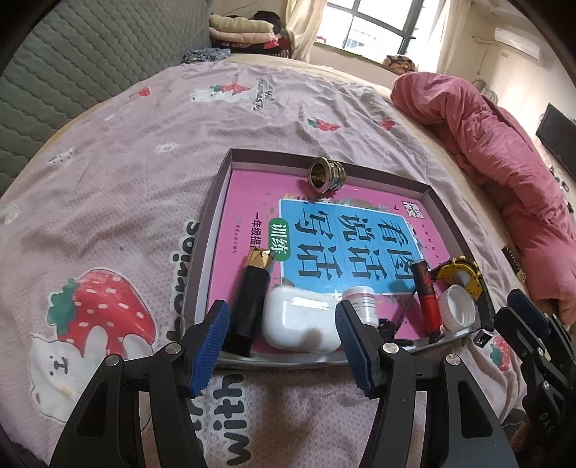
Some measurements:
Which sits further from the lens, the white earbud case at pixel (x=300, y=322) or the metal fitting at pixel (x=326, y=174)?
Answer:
the metal fitting
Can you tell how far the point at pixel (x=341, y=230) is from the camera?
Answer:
23 cm
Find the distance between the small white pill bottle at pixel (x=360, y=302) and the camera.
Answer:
15 cm
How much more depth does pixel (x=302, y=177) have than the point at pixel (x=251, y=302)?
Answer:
13 cm
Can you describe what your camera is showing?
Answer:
A shallow box of small items sits on a bed with strawberry-patterned bedding, with black gripper fingers at the edges and a bright window behind.
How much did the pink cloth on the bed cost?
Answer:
I can't tell its price from the photo.
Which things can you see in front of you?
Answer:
I see a shallow box holding white containers, dark tubes and a blue printed sheet, on a bed with strawberry-print bedding and a pink cloth to the right.
